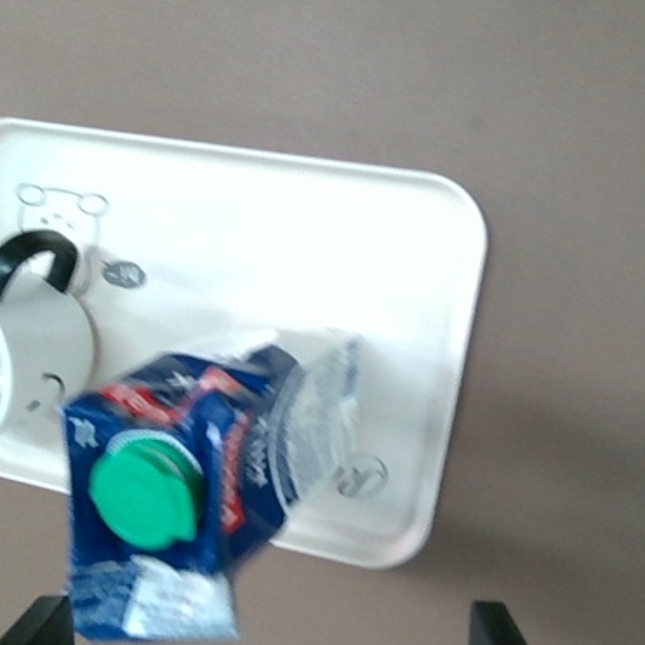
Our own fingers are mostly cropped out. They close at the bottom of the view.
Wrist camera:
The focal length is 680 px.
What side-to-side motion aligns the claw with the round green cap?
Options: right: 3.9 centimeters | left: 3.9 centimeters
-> left: 3.9 centimeters
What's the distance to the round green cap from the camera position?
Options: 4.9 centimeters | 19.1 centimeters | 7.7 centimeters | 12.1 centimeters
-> 19.1 centimeters
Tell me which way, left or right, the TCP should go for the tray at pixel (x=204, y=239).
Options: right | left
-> left
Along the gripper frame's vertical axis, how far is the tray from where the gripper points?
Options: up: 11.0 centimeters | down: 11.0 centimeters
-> up: 11.0 centimeters
